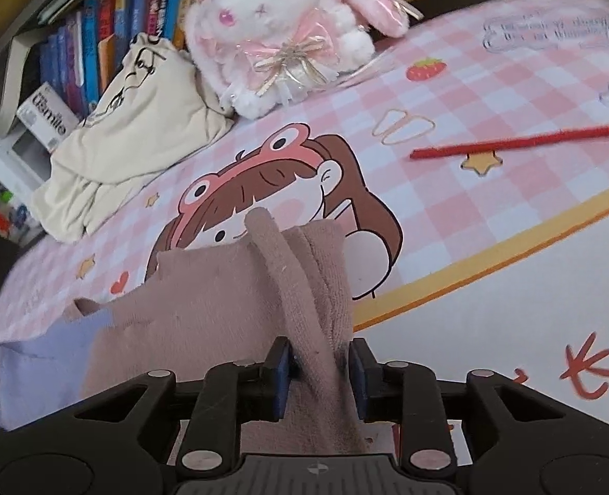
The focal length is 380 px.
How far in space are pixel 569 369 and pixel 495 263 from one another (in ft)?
0.209

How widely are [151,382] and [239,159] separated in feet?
0.971

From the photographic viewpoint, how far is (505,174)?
0.199m

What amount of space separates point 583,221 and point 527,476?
0.160 m

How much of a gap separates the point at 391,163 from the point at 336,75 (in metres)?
0.151

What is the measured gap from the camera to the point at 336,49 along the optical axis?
0.338 m

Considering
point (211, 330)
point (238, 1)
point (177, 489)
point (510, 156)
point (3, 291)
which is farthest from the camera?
point (3, 291)

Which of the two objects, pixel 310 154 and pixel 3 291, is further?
pixel 3 291

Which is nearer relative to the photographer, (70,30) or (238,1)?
(238,1)

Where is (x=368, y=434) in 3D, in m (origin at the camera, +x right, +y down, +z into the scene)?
(0.024, 0.071, 0.135)

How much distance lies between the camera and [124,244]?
0.372 meters

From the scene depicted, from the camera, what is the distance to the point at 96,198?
1.484ft

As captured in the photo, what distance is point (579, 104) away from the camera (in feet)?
0.655

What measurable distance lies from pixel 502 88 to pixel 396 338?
20.5cm

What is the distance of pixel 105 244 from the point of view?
0.398 meters

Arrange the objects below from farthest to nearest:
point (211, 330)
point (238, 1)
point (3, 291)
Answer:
1. point (3, 291)
2. point (238, 1)
3. point (211, 330)

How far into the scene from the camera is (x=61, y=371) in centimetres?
25.0

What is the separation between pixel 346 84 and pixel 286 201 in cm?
15.3

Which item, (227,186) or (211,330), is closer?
(211,330)

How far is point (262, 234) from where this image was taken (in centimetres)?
18.2

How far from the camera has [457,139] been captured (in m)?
0.235

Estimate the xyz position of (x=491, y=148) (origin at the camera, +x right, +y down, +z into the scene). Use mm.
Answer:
(114, -61, 213)

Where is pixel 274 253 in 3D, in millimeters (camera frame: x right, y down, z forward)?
(-13, 2, 172)
